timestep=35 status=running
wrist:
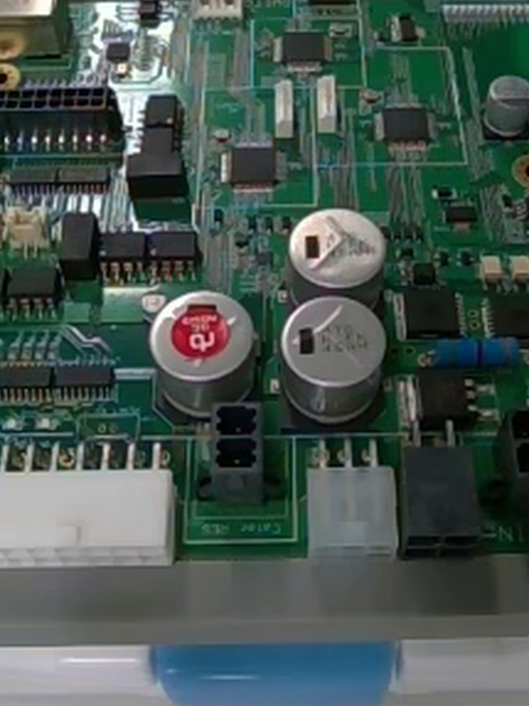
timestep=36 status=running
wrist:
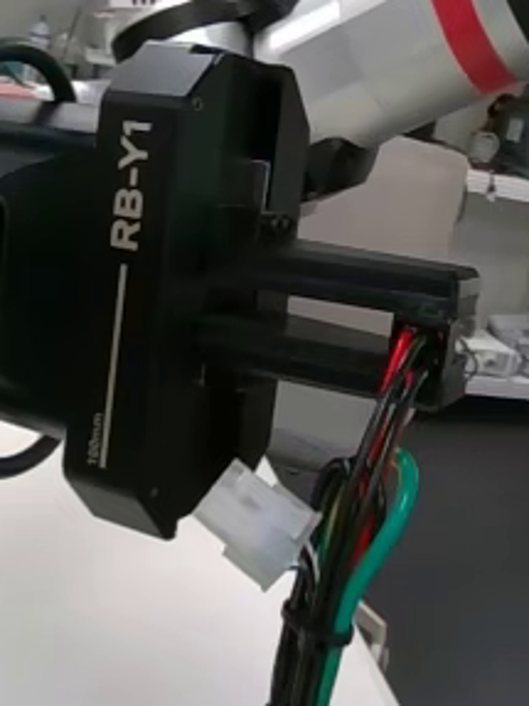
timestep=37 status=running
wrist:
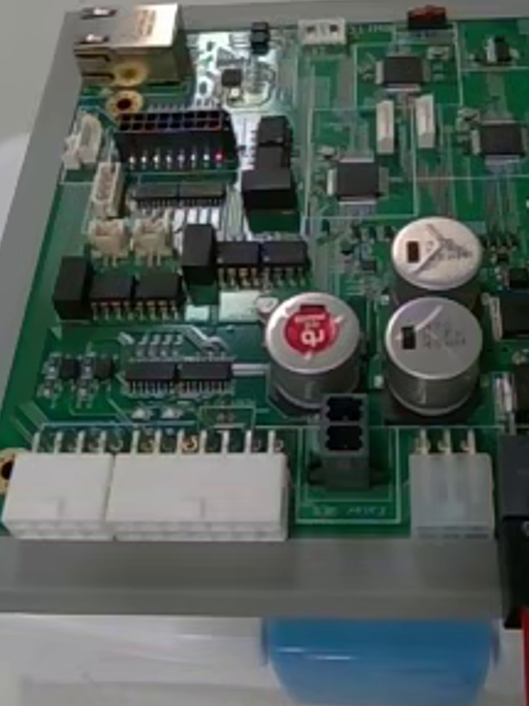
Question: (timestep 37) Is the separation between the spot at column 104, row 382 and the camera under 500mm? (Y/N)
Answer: Y

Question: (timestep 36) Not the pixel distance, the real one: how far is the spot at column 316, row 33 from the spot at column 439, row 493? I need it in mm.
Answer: 2710mm

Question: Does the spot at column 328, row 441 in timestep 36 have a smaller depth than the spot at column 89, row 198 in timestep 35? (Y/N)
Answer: N

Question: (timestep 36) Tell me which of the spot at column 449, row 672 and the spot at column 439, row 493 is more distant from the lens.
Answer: the spot at column 439, row 493

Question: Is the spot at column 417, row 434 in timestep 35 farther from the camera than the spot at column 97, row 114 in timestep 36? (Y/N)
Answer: N

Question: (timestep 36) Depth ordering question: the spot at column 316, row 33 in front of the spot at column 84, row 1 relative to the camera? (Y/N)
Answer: Y

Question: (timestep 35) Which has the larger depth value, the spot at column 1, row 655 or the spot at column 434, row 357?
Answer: the spot at column 1, row 655

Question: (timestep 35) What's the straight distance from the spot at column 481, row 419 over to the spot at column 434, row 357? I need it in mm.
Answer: 14mm

